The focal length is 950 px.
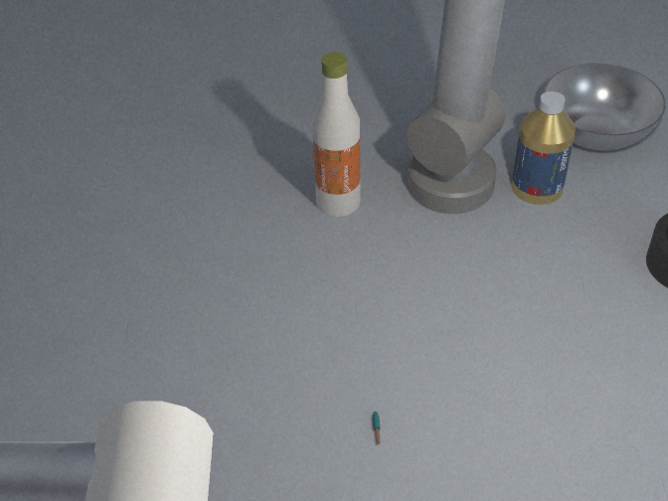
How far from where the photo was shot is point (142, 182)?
4.378 ft

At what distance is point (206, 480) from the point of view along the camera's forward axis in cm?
61.2

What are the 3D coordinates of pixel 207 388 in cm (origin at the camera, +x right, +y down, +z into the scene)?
(-14.5, 15.8, 108.7)

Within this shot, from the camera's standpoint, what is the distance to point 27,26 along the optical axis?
1622 millimetres

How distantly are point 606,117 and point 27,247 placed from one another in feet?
2.751

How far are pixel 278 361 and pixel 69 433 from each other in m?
0.250

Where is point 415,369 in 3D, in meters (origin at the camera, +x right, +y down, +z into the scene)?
(0.093, 0.137, 1.099)

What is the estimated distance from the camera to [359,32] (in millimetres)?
1578

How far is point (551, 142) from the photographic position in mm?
1208

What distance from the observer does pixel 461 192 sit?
1.252m

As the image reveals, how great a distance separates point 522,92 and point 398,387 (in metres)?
0.580

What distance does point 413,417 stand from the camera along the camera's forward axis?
105.4 centimetres

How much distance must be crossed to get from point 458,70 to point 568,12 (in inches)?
21.85

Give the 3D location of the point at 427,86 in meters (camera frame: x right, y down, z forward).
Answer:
(0.144, -0.251, 1.469)

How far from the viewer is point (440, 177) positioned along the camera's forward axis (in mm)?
1265

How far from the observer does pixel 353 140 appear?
3.917 feet

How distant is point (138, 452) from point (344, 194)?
0.703m

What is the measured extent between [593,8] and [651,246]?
0.582 m
